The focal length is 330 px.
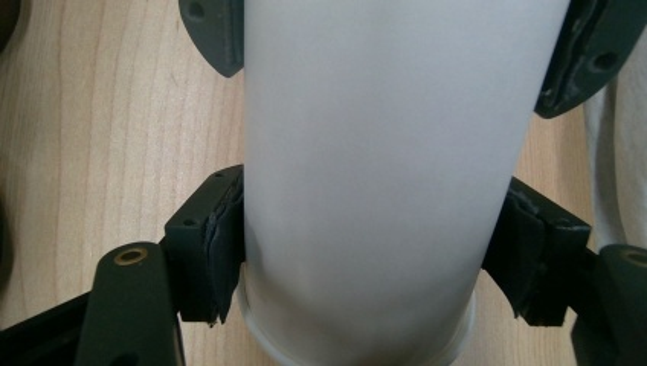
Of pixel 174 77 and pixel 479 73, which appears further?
pixel 174 77

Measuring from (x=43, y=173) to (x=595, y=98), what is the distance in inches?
10.50

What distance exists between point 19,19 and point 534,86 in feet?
0.615

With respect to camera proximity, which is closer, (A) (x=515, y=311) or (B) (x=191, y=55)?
(A) (x=515, y=311)

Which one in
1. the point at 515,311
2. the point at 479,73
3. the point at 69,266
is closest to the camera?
the point at 479,73

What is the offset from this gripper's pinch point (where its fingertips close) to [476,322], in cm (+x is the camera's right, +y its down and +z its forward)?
(6.0, 5.6, 3.5)

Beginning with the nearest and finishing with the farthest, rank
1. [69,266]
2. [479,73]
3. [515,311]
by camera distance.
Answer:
[479,73] → [515,311] → [69,266]

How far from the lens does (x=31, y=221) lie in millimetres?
127

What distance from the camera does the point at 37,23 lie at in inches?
5.40

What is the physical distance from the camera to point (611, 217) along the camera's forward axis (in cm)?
16.4

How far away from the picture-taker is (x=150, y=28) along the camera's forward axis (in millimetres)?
144

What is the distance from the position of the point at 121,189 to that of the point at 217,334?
70mm

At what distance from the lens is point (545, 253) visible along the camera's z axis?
0.056 meters

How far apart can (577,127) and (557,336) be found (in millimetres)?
106

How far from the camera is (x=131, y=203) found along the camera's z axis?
133 mm

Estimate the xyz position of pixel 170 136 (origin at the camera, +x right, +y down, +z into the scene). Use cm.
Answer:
(-6.5, -2.0, 13.9)

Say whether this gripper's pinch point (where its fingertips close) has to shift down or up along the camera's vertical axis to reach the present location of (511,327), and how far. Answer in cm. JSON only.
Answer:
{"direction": "down", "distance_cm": 5.9}

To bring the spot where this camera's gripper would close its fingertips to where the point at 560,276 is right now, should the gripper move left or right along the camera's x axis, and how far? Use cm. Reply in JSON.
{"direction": "right", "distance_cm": 3.1}

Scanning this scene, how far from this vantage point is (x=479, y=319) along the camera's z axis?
149mm

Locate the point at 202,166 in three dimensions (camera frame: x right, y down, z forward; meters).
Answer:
(-0.051, -0.007, 0.140)

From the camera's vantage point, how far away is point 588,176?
0.169 m

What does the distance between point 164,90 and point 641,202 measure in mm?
215

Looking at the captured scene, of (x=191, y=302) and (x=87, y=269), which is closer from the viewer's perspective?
(x=191, y=302)

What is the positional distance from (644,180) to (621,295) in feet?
0.483

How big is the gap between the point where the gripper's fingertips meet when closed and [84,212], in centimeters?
10.6

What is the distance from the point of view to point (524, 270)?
0.198ft

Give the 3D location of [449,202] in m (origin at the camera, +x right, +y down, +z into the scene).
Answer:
(0.019, 0.003, 0.049)
